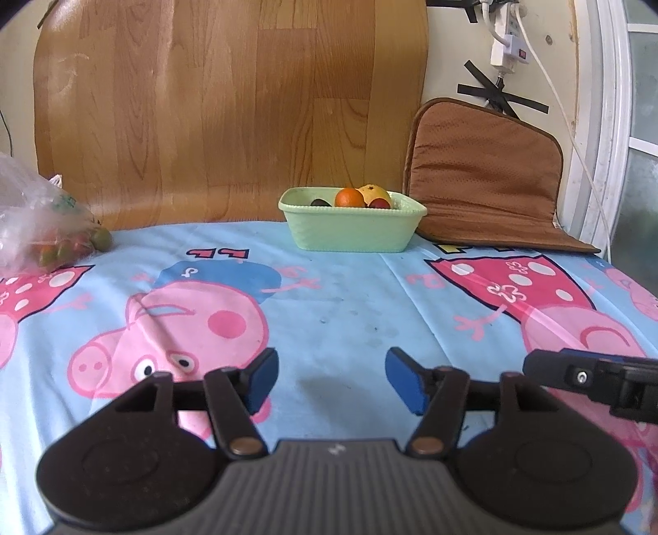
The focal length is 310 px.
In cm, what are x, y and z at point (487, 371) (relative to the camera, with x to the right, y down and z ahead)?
(10.1, 5.9, 18.1)

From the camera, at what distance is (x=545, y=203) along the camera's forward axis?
1.736 ft

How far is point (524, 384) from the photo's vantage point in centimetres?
8.1

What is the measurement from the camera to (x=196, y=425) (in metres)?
0.131

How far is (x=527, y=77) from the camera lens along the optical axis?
0.414m

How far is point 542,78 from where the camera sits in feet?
1.357

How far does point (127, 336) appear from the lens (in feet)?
0.618

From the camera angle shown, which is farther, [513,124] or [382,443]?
[513,124]

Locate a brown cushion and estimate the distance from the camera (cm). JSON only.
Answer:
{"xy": [486, 184], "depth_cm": 50.2}

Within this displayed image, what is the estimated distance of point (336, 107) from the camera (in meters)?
0.423

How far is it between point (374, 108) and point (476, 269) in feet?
0.993

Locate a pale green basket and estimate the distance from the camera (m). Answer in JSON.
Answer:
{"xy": [354, 231], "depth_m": 0.329}

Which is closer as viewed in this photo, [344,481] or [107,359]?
[344,481]

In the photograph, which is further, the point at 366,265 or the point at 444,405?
the point at 366,265

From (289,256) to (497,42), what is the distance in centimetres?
51.2

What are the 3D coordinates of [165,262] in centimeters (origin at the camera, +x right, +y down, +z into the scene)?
(-18.8, -2.3, 30.0)

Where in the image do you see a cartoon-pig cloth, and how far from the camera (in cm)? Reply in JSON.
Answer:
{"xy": [350, 301], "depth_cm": 25.2}

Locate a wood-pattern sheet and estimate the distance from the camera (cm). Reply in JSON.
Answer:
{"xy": [229, 110], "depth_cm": 40.1}

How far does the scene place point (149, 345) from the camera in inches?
7.03

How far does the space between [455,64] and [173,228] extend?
542 millimetres

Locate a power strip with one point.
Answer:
(508, 33)

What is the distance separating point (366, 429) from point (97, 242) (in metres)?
0.407

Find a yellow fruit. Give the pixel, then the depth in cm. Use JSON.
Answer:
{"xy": [376, 190], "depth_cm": 41.0}
